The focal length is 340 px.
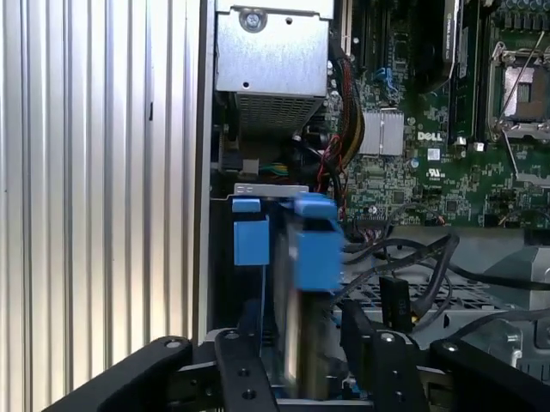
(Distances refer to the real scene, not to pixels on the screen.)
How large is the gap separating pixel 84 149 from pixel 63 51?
101 millimetres

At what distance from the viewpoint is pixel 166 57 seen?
0.349 m

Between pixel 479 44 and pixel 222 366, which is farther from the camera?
pixel 479 44

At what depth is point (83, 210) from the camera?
13.54 inches

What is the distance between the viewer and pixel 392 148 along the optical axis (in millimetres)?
337

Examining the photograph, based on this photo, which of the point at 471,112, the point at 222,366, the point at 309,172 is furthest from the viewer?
the point at 471,112

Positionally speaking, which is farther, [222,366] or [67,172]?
[67,172]

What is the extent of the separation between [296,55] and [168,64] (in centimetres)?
21.0

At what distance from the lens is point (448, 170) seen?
1.150ft

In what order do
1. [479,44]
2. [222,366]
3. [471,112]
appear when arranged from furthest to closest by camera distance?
[479,44], [471,112], [222,366]

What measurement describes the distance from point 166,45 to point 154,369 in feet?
1.126

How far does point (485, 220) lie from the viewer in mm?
356

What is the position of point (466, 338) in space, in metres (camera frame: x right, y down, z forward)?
(0.149, 0.100, 0.262)

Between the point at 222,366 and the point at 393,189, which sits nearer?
the point at 222,366

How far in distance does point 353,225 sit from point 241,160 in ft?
0.536

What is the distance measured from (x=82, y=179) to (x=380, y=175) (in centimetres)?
30.2

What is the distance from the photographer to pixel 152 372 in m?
0.092

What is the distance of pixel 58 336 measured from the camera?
1.131 ft

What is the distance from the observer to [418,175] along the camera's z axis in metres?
0.348

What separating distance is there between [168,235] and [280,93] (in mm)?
220

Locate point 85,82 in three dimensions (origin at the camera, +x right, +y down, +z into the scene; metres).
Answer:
(-0.191, -0.129, 0.340)

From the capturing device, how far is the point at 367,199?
34.4cm

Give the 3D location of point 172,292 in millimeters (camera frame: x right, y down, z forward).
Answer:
(-107, 86, 356)
